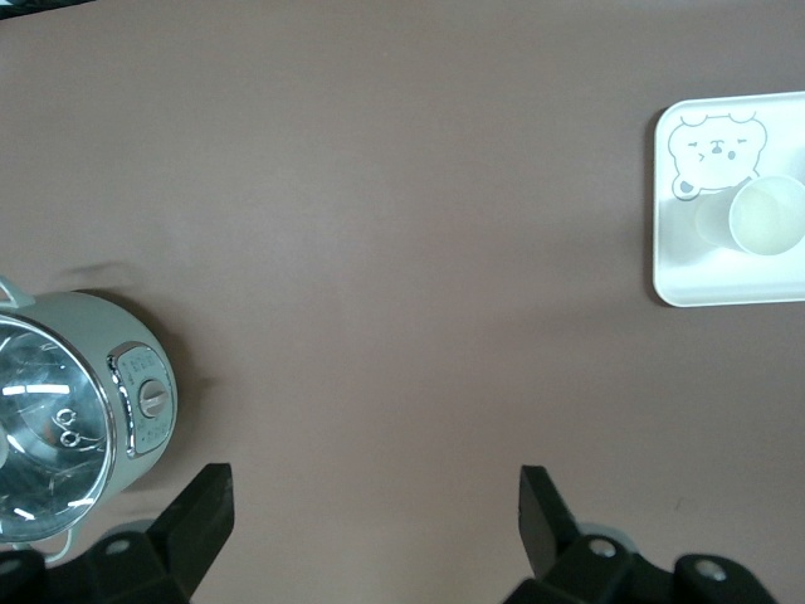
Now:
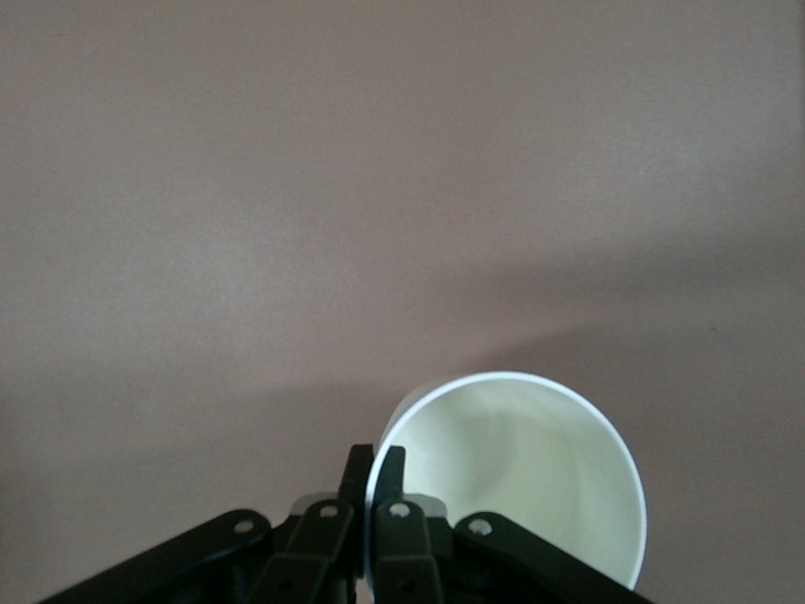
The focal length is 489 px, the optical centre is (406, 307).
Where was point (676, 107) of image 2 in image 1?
[573, 202]
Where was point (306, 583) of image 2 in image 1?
on the gripper
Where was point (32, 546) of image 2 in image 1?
[242, 409]
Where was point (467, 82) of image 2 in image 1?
[465, 187]
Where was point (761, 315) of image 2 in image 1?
[612, 310]
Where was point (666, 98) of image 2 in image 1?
[568, 198]
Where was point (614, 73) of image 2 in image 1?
[541, 184]
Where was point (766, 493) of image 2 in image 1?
[610, 401]
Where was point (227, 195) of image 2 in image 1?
[342, 240]
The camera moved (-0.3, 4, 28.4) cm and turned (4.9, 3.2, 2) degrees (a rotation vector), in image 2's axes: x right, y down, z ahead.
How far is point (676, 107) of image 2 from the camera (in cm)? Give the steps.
In image 1: (573, 202)
Lens distortion: small
Without the rotation = (573, 202) rotated by (-4.9, -3.2, -2) degrees = (538, 241)
Shift in x = 538 - 676 = -138 px
Pixels from centre = 538 - 406 = 132 px
Depth = (focal length * move right - pixels from centre * move ahead) / shift = (489 * (-0.3) - 132 * 28.4) / (-138) = (-146.7 - 3748.8) / (-138) = -3895.5 / (-138) = 28.2 cm
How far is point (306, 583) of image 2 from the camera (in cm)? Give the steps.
In image 1: it moves with the camera, so can't triangulate
Depth: about 8.7 cm
